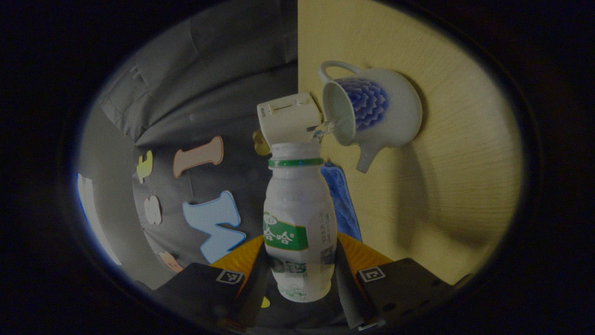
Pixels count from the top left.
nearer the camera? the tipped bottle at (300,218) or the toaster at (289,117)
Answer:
the tipped bottle
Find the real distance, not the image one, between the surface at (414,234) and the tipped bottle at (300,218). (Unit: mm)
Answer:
around 169 mm
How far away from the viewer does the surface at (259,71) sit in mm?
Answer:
around 615 mm
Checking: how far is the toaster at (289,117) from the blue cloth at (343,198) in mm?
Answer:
around 283 mm
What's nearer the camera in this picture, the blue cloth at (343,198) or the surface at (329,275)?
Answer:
the surface at (329,275)
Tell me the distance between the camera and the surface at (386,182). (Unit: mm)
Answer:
around 194 mm
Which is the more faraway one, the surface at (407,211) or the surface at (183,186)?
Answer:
the surface at (183,186)
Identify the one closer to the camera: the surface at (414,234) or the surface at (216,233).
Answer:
the surface at (414,234)
